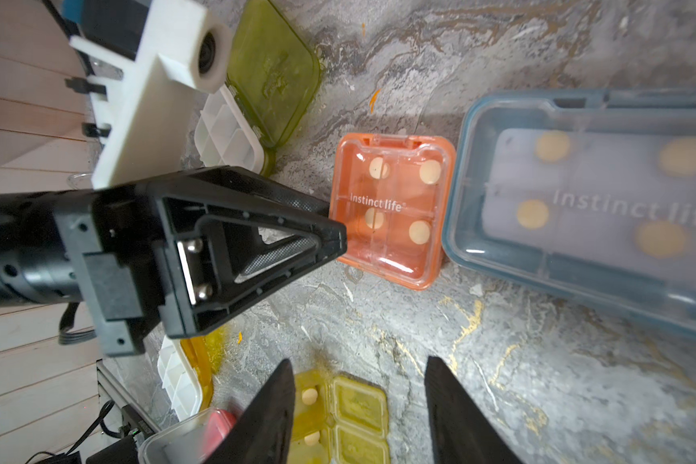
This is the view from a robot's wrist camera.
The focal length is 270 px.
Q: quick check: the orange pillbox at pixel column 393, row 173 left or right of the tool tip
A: right
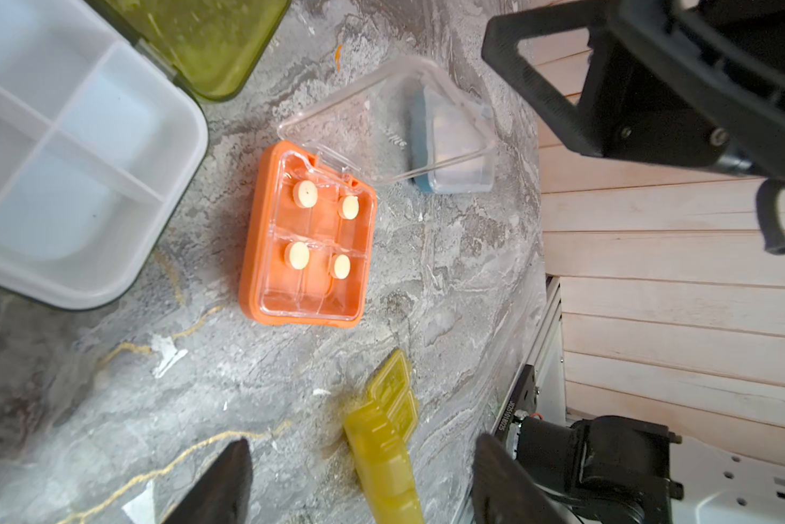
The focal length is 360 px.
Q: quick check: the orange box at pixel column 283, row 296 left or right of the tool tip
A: left
